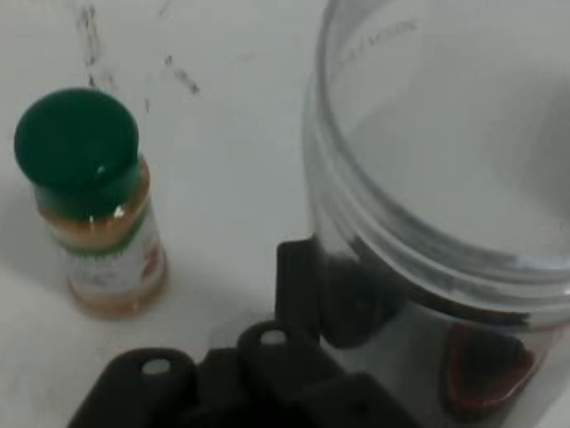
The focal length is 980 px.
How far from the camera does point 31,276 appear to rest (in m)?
0.38

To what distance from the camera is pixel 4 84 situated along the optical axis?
1.402 ft

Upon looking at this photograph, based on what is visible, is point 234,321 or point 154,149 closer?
point 234,321

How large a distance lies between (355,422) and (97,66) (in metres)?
0.34

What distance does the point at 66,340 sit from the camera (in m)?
0.37

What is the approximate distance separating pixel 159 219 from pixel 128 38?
0.310 ft

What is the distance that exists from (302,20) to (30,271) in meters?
0.17

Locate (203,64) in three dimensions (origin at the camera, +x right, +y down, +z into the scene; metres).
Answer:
(-0.036, -0.066, 0.434)

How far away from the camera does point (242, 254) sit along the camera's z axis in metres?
0.39

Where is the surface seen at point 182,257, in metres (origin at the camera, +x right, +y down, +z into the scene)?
(-0.040, 0.017, 0.388)

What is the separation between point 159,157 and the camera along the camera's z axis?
0.41 metres

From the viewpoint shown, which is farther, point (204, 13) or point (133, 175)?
point (204, 13)

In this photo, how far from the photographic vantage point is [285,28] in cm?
44.5

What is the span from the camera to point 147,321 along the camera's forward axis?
1.229 feet

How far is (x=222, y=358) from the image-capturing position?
152mm

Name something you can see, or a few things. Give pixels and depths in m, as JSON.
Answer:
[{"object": "small green-capped spice bottle", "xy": [90, 203], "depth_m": 0.300}]

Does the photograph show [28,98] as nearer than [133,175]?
No

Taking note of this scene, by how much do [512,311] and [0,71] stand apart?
1.073ft
